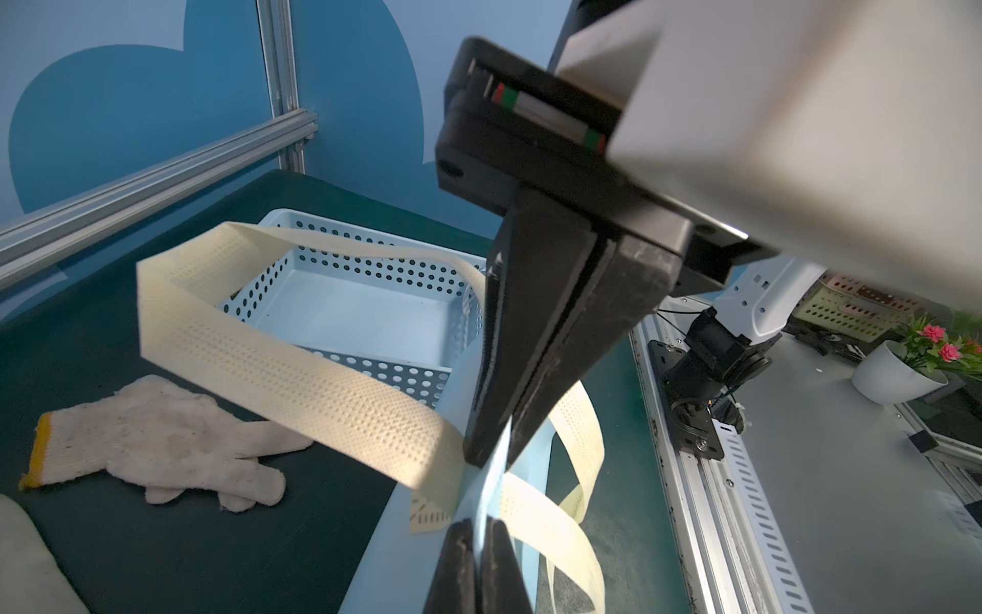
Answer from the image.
Moving straight along its axis, the tool tip reaches the level of the light blue basket @ 386,316 after 35.3 cm.
The side of the gripper that the light blue basket @ 386,316 is on is the left.
